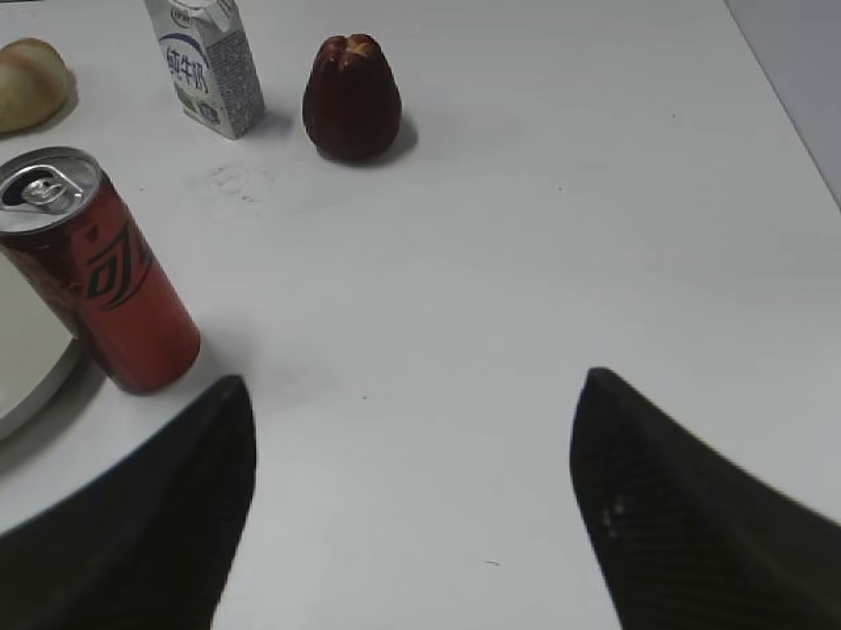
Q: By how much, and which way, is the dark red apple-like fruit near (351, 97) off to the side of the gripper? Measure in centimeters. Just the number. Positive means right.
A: -4
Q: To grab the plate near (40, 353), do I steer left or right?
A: left
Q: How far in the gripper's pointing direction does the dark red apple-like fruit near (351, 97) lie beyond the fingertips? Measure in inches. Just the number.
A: 14
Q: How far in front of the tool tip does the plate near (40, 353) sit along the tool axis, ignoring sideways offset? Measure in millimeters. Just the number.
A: 241
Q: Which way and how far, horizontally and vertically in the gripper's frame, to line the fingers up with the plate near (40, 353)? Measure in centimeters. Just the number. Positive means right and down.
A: -22, 12
